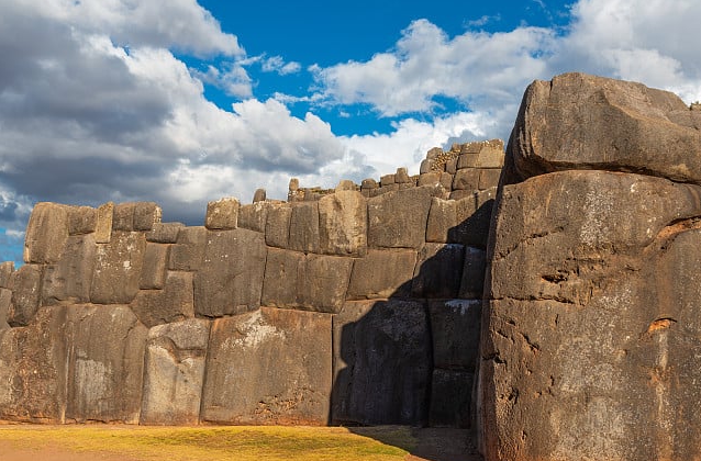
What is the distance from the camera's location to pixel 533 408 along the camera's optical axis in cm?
688

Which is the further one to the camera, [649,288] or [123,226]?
[123,226]

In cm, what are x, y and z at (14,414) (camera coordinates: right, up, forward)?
(-581, -319, 1218)

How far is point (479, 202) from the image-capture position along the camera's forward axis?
11.2m

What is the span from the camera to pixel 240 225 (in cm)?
1201

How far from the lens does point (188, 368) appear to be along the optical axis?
11.5 m

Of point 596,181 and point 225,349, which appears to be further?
point 225,349

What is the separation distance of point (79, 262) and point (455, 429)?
705 centimetres

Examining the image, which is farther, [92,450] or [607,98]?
[92,450]

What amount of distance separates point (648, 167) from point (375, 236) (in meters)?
5.25

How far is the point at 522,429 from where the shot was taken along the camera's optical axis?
693 centimetres

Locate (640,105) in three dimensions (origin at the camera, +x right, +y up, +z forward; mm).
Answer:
(3016, 1299, 7532)

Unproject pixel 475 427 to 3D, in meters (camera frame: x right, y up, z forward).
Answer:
(1.58, -2.50, 9.06)

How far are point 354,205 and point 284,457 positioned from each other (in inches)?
179

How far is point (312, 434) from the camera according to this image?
10.0 m

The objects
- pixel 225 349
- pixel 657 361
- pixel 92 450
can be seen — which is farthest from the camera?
pixel 225 349

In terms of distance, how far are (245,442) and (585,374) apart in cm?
482

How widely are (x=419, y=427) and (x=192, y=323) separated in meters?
4.05

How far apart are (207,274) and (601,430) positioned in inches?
277

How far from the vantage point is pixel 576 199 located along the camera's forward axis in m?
7.09

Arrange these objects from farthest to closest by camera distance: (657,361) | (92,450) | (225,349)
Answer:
1. (225,349)
2. (92,450)
3. (657,361)

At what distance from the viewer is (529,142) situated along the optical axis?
739cm

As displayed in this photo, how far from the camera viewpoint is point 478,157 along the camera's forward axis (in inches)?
684
